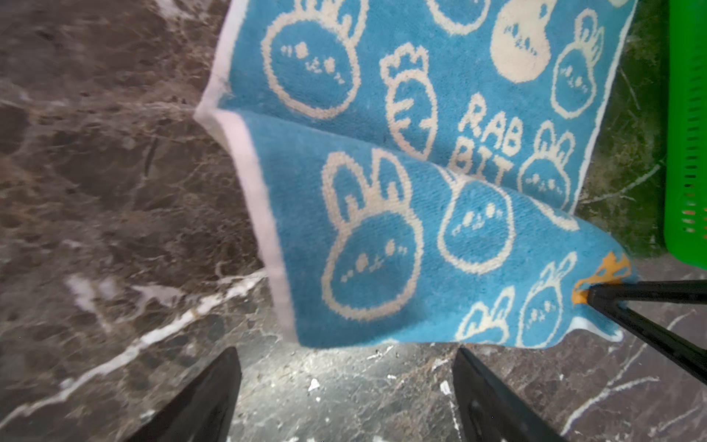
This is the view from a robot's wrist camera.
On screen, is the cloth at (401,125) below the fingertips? No.
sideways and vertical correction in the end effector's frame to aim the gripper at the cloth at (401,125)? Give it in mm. Move the gripper 35 mm right and 70 mm up.
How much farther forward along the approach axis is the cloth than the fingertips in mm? Something like 90 mm.
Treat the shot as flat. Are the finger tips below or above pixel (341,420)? The finger tips appear above pixel (341,420) in the shot.
